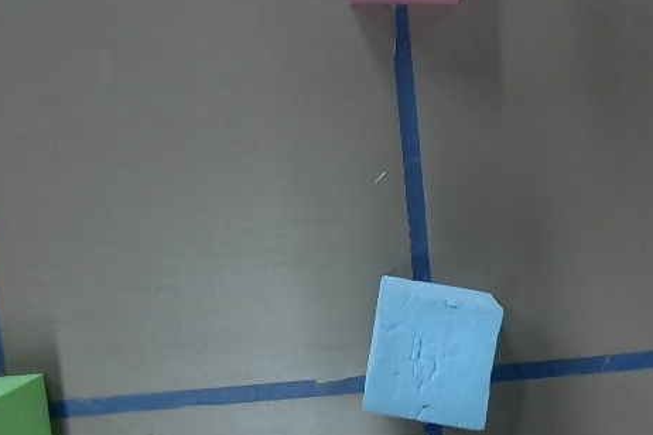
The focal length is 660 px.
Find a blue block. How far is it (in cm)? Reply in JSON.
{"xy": [434, 329], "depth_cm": 30.1}
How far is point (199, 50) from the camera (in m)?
0.334
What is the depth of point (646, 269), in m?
0.347
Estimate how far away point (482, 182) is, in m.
0.343
